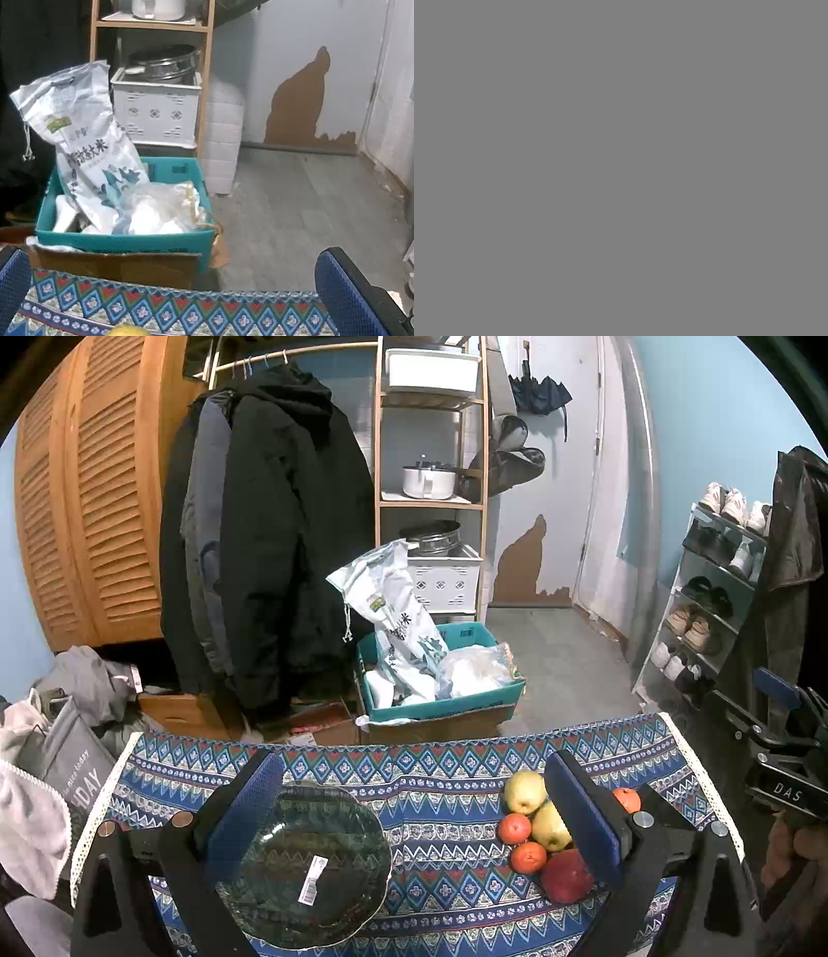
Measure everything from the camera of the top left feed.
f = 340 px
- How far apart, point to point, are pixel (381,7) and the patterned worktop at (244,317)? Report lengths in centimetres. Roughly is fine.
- 167 centimetres or so.
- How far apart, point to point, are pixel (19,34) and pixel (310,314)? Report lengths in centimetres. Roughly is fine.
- 75 centimetres or so.
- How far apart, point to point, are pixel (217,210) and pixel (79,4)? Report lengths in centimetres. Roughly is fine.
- 88 centimetres or so.
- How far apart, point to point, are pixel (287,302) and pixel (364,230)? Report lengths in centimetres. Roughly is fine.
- 96 centimetres or so.
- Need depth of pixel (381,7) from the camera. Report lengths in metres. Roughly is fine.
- Pixel (381,7) sits about 1.46 metres away.
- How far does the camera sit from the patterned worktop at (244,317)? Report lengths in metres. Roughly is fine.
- The camera is 0.45 metres from the patterned worktop at (244,317).
